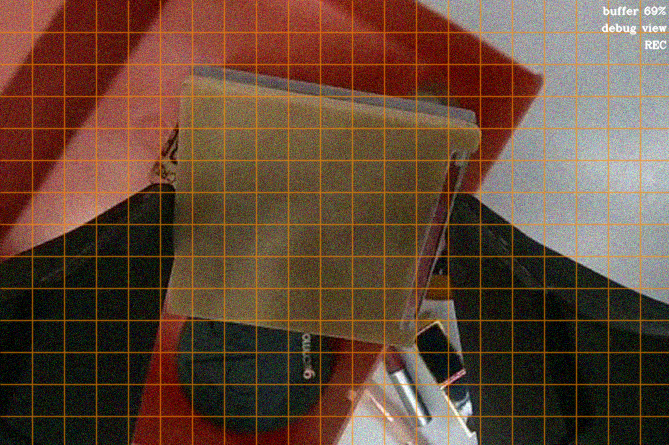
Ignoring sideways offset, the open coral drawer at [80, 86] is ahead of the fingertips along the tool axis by 8.5 centimeters.
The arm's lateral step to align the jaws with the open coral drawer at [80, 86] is 9.8 centimeters left.
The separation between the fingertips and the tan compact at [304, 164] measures 1.6 centimeters.
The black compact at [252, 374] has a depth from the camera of 23.5 centimeters.
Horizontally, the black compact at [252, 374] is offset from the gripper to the left.
